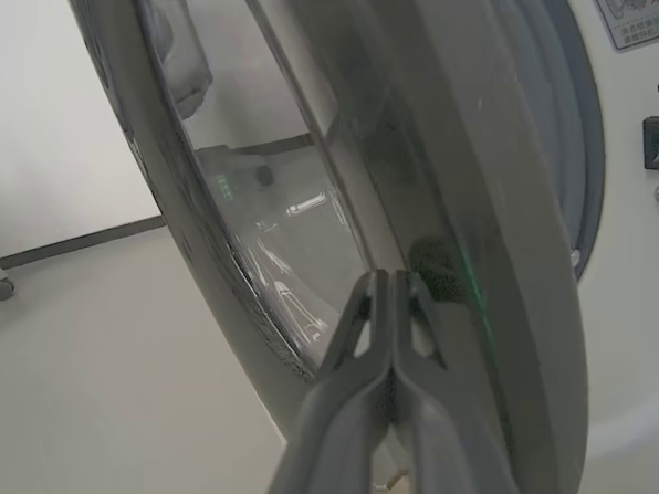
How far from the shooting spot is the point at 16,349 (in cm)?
122.4

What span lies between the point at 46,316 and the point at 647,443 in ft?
4.43

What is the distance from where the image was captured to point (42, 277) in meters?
1.59

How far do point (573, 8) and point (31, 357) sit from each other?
122.9cm

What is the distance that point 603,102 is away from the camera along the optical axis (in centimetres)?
19.2

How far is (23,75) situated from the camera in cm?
153.6

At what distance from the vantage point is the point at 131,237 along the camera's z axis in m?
1.72

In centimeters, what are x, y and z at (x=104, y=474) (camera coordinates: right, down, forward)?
(-29.4, 29.9, 77.5)

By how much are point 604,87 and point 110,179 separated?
5.487ft

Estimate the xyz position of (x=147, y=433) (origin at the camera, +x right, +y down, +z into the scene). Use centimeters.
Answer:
(-25.3, 26.2, 82.3)

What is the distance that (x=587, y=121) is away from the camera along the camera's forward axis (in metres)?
0.20

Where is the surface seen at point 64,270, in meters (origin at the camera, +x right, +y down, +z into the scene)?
(-0.739, 0.061, 1.613)

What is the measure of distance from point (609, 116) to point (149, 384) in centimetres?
89.3

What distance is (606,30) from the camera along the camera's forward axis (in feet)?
0.58

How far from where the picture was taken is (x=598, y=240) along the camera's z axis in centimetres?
22.3

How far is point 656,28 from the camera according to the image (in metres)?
0.16
